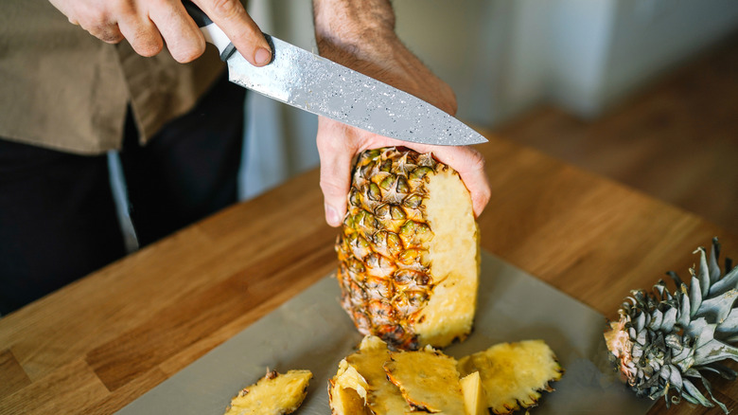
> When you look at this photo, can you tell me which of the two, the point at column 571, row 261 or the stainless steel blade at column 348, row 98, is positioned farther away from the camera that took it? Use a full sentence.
Between the point at column 571, row 261 and the stainless steel blade at column 348, row 98, the one lying at greater depth is the point at column 571, row 261.
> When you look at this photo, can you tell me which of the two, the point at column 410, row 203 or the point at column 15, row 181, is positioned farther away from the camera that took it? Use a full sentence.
Between the point at column 410, row 203 and the point at column 15, row 181, the one lying at greater depth is the point at column 15, row 181.
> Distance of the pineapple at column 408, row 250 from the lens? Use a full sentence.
From where the picture was taken, the pineapple at column 408, row 250 is about 518 millimetres away.
